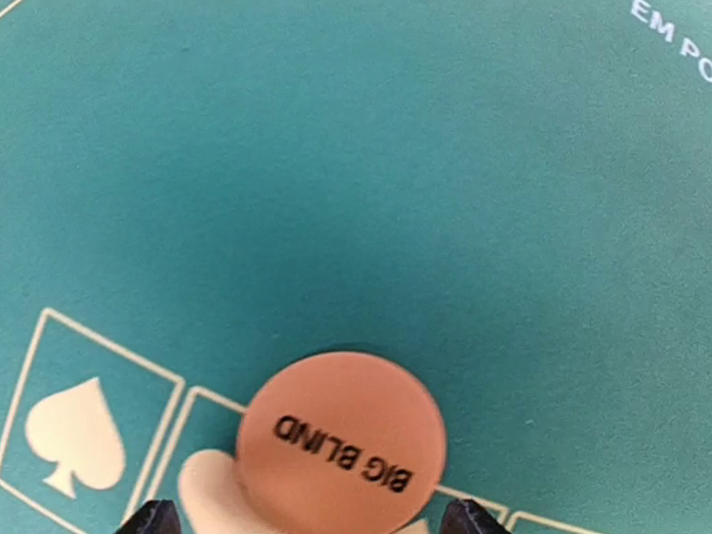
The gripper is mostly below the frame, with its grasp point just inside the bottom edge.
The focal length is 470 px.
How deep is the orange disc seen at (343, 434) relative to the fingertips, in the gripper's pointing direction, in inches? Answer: Along the gripper's pointing direction, the orange disc seen at (343, 434) lies ahead of the fingertips by 0.7 inches.
